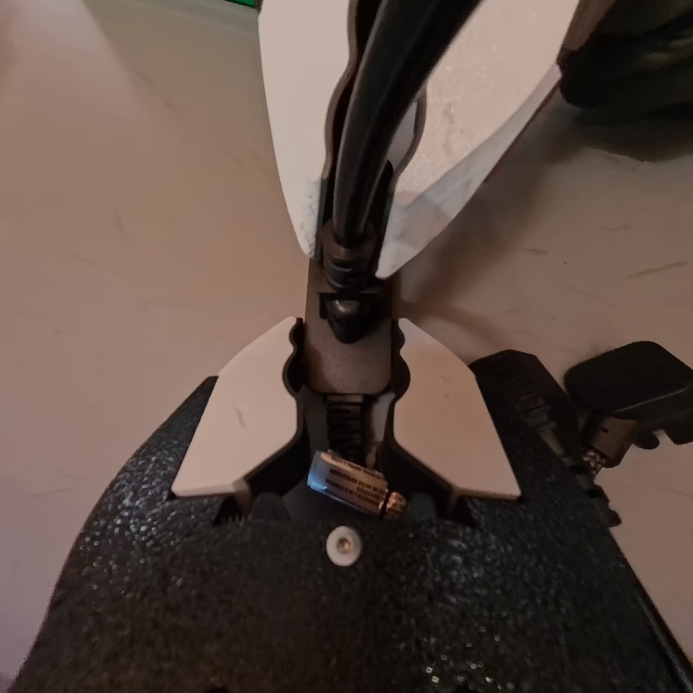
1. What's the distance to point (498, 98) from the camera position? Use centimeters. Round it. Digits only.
6
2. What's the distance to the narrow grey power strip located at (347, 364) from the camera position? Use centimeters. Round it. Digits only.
13
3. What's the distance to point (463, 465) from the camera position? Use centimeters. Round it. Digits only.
7
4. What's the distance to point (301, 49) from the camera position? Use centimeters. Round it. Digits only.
7
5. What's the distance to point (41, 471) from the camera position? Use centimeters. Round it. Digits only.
14
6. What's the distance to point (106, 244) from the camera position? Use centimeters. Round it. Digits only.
17
